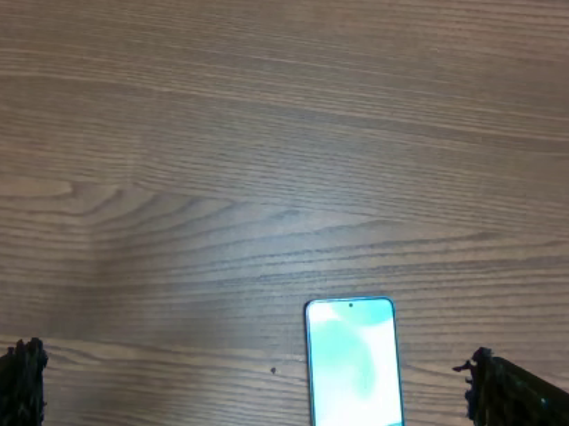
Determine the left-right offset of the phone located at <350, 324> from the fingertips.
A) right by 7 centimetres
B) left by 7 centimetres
A
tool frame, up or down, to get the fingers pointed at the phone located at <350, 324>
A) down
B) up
A
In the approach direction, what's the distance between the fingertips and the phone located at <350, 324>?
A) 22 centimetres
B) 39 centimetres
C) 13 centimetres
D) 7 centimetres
A
